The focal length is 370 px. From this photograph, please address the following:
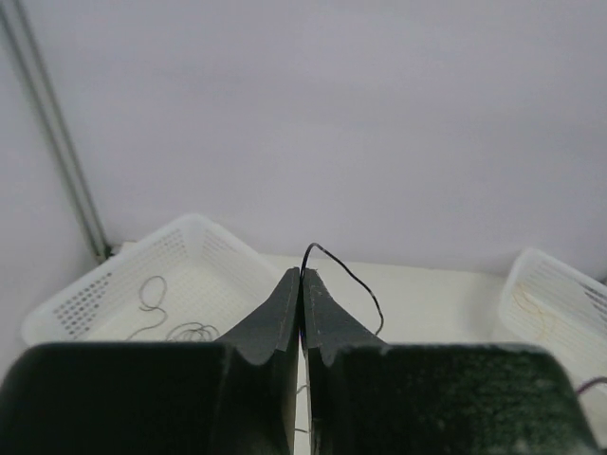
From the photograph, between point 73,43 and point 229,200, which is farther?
point 229,200

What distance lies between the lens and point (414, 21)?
0.480 meters

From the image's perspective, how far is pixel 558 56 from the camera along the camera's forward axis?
509mm

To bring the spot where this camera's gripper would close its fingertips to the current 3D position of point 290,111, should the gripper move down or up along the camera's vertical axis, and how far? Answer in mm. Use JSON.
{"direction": "up", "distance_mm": 211}

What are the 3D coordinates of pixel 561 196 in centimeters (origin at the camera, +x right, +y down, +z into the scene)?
(52.8, -7.7, 70.6)

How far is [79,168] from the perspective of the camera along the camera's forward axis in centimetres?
65.9

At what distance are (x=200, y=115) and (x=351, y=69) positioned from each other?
24.1cm

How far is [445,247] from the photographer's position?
0.824 m

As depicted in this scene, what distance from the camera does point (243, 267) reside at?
72.2cm

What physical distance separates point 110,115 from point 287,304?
598mm

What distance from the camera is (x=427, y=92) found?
0.551 meters

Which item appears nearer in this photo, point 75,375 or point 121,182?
point 75,375

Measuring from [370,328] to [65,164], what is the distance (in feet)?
2.087

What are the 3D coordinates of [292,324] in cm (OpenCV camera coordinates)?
(0.0, 2.1, 9.0)

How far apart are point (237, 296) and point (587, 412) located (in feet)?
2.339

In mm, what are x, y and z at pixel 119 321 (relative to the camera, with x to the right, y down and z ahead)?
(-319, 158, 690)

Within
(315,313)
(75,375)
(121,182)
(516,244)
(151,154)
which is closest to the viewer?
(75,375)

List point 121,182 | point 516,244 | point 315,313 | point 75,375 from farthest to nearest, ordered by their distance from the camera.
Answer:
1. point 516,244
2. point 121,182
3. point 315,313
4. point 75,375

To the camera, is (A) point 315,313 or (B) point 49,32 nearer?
(A) point 315,313

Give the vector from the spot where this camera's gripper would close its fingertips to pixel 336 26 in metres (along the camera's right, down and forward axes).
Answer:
(0.060, -0.295, 0.337)

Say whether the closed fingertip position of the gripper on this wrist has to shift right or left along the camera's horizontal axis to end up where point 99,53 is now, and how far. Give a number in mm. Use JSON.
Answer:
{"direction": "left", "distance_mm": 265}

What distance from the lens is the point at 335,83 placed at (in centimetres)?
54.3

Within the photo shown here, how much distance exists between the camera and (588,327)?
836 millimetres

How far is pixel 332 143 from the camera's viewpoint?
0.621m

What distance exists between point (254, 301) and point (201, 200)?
0.734 feet

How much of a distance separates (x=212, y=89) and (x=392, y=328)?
56.3 centimetres

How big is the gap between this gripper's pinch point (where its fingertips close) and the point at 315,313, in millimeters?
55
